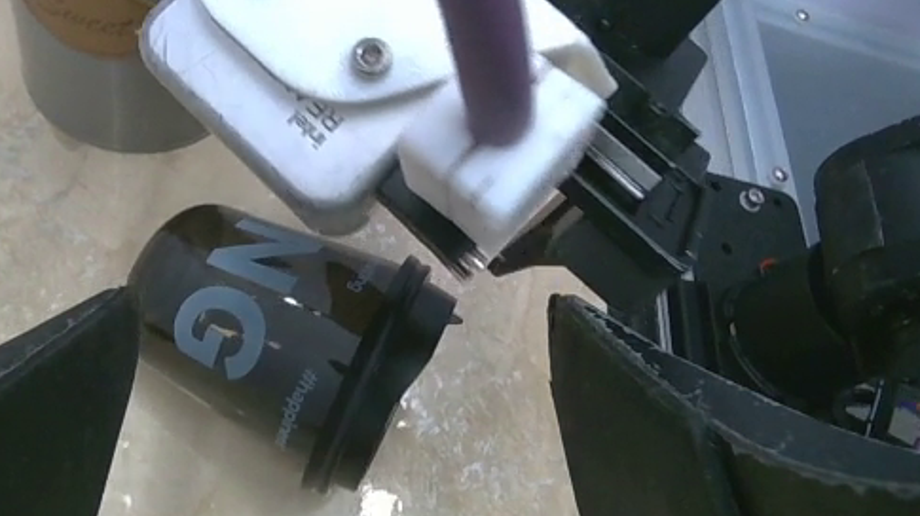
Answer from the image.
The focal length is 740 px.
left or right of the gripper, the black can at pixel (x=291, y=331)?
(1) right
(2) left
(2)
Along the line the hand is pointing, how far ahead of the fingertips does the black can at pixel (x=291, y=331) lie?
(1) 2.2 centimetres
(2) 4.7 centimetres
(2)
